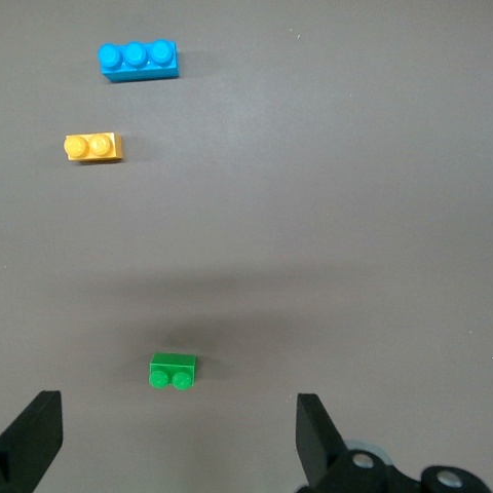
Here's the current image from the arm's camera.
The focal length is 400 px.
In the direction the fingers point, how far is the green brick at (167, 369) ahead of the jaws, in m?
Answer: 0.38 m
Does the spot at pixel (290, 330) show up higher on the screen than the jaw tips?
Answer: Yep
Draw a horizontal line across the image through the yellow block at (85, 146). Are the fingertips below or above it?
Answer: Below
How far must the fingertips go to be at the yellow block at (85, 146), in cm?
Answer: 41 cm
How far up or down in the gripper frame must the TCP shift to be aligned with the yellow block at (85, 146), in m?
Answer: Up 0.16 m
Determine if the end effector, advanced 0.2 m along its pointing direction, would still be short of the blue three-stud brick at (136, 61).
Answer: Yep
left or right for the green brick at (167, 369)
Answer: Left
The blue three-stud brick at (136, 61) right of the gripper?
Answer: Nope
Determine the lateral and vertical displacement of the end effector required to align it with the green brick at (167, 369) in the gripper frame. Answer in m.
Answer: Left 0.04 m and down 0.14 m
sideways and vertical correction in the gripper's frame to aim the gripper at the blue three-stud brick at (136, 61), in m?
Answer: Left 0.08 m and up 0.26 m
